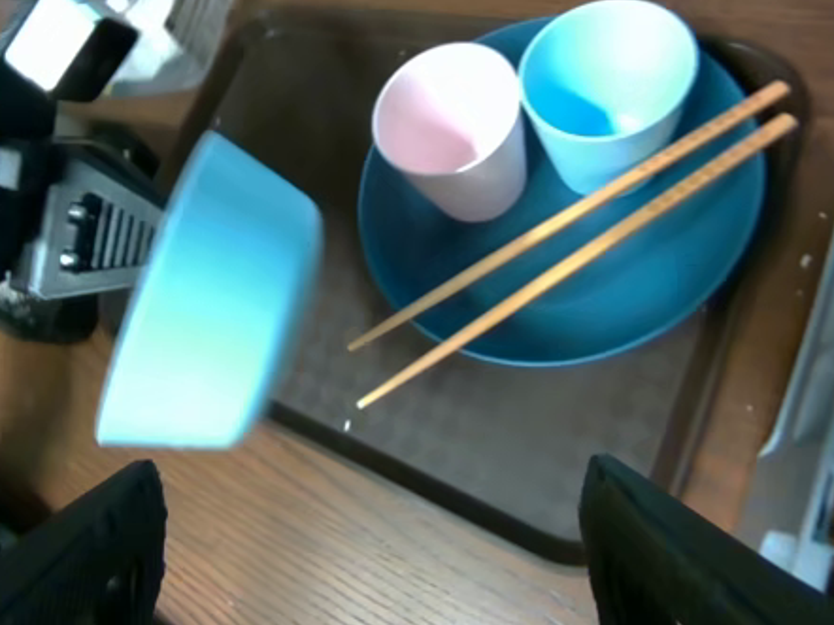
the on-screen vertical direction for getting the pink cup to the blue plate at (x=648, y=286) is down
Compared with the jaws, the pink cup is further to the right in the image.
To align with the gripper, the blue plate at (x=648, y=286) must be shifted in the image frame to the left.
